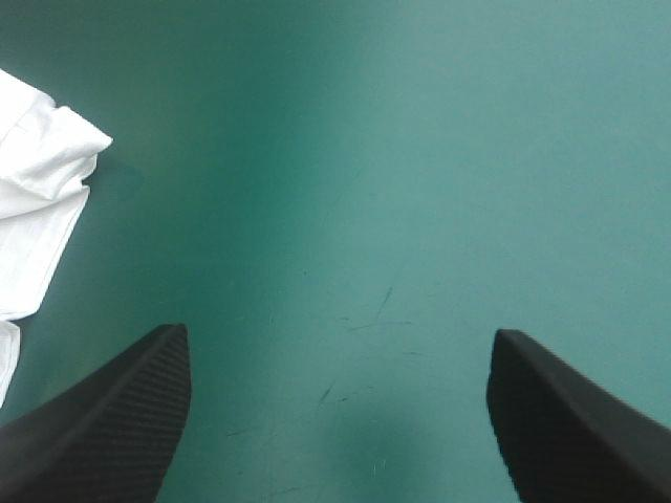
Q1. Point (358,396) or point (273,143): which one is nearer the camera?
A1. Point (358,396)

Q2. Tell me how far into the scene point (294,101) sits, measured from the camera.
A2. 18.1 inches

Q3. What is the depth value of the T-shirt @ (37,168)?
A3. 15.7 inches

Q4. Estimate how far from the lens point (107,148) is.
A4. 17.9 inches

Q5. Estimate the camera's range to point (165,248).
A5. 16.5 inches

